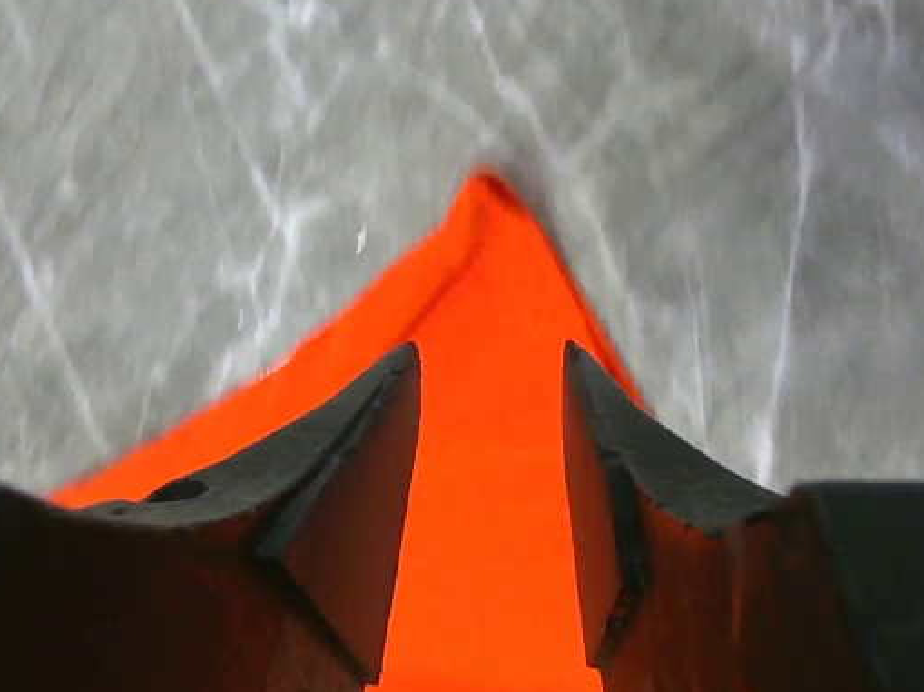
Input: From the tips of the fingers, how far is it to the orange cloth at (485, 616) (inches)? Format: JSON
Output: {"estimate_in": 6.1}
